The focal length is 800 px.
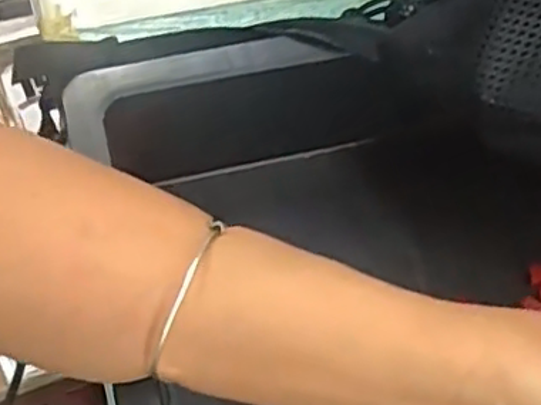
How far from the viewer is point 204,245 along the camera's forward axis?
26.9cm

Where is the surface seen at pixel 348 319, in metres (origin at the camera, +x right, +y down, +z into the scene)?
(0.025, 0.038, 0.268)

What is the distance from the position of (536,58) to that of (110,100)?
0.180m

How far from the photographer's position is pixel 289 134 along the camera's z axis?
42.0 centimetres

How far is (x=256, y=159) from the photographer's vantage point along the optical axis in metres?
0.436

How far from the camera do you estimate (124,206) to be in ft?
0.884

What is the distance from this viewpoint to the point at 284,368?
26.7cm

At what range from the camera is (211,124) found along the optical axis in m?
0.395

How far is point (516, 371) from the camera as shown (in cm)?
26.1

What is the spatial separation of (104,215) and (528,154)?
0.609 feet

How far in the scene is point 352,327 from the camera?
0.267m

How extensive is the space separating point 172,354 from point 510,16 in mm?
184

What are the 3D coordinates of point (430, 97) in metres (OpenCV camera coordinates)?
(0.068, -0.046, 0.345)

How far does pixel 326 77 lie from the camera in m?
0.378

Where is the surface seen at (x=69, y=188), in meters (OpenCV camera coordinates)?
(-0.068, -0.005, 0.269)
